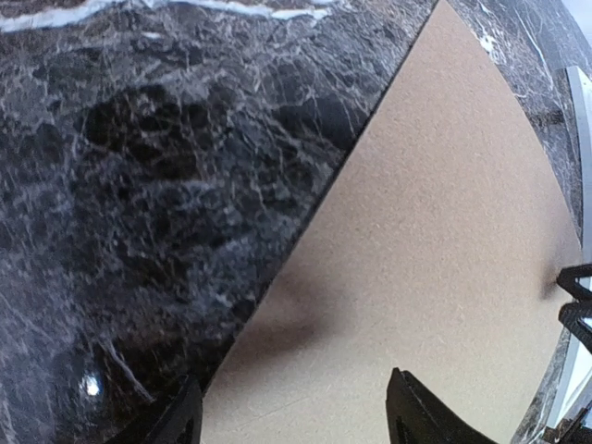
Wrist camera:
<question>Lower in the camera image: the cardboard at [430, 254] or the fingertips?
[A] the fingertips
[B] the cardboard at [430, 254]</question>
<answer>[A] the fingertips</answer>
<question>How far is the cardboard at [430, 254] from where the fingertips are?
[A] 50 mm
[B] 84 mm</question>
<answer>[B] 84 mm</answer>
